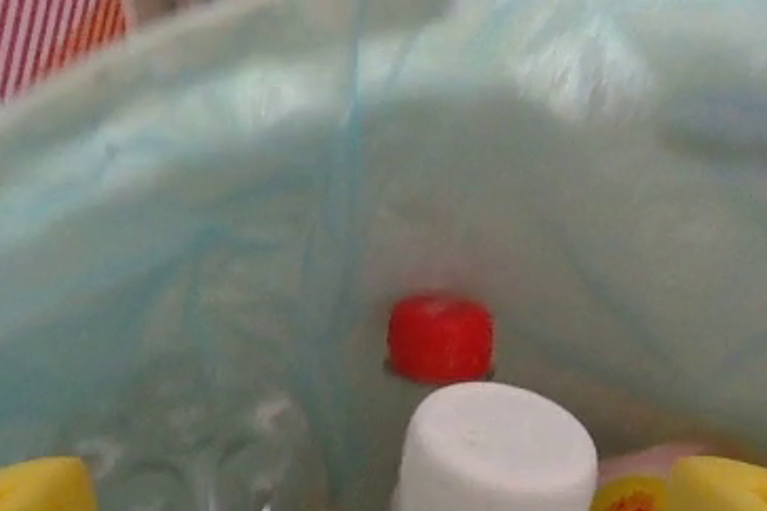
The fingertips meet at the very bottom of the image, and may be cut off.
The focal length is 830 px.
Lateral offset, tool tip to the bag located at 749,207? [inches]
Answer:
Probably 3.5 in right.
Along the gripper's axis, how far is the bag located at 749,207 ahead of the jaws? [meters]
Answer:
It's 0.109 m.
